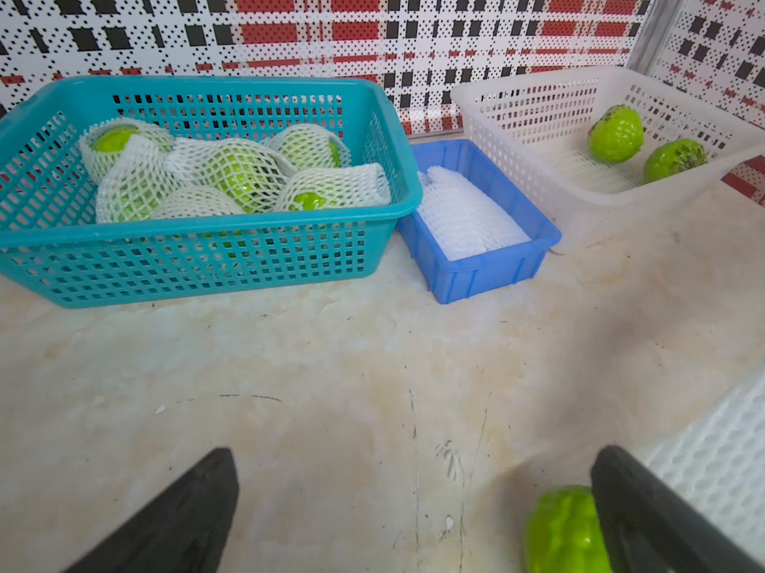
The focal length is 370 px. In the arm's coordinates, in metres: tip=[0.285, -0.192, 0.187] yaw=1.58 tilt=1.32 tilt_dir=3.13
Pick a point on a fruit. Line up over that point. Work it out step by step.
Fruit: pixel (561, 537)
Spot straight below the gripper: below the image
Offset right in the image ≈ 0.090 m
Offset up in the image ≈ 0.018 m
Image right, in the arm's axes = (cos(yaw), sin(yaw)) = (cos(1.58), sin(1.58)) = (-0.009, 1.000)
Image up, in the arm's axes = (-sin(yaw), cos(yaw)) = (-1.000, -0.009)
Move = offset right · image right + offset up · image up = 0.090 · (-0.009, 1.000) + 0.018 · (-1.000, -0.009) = (-0.019, 0.090) m
Target = tip + move = (0.285, -0.192) + (-0.019, 0.090) = (0.266, -0.102) m
Distance to move = √((-0.019)² + 0.090²) = 0.092 m
Lined up to begin with (within 0.02 m)? 0.092 ≥ 0.02, so no
